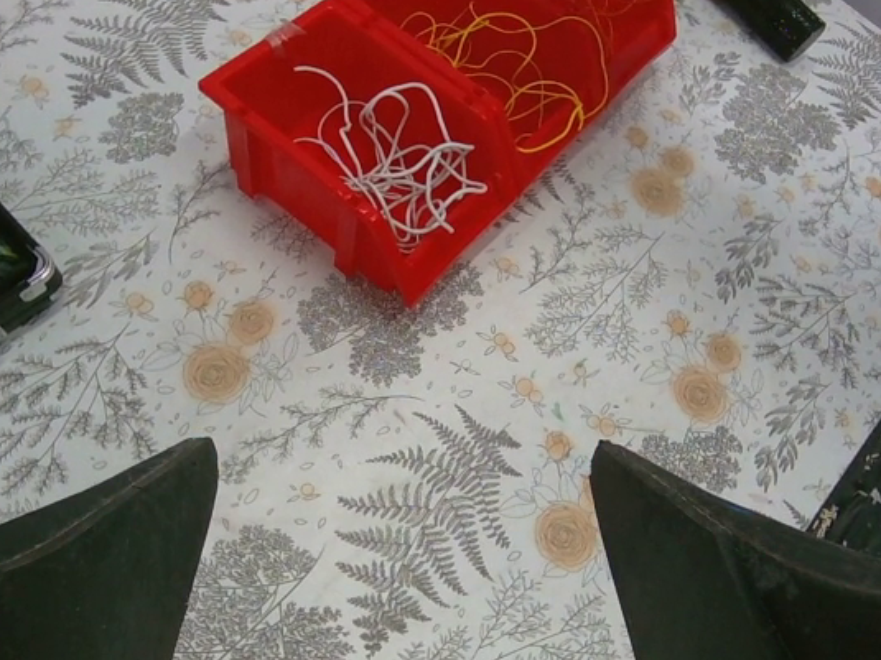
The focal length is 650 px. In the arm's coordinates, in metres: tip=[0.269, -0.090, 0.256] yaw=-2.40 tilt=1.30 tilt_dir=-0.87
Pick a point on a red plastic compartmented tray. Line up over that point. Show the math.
Red plastic compartmented tray: pixel (351, 37)
Going straight down, the gripper lands at: (343, 582)
Gap right in the picture ≈ -0.016 m
Gap up in the picture ≈ 0.340 m
Picture right, in the arm's axes = (cos(yaw), sin(yaw)) = (cos(-2.40), sin(-2.40)) = (-0.737, -0.675)
Picture up, in the arm's axes = (-sin(yaw), cos(yaw)) = (0.675, -0.737)
Move = gap right · picture right + gap up · picture up = -0.016 · (-0.737, -0.675) + 0.340 · (0.675, -0.737) = (0.241, -0.240) m
New position = tip + move = (0.269, -0.090) + (0.241, -0.240) = (0.510, -0.330) m
Length of the move = √(0.241² + (-0.240)²) = 0.340 m
Lined up already (within 0.02 m)? 0.340 ≥ 0.02, so no
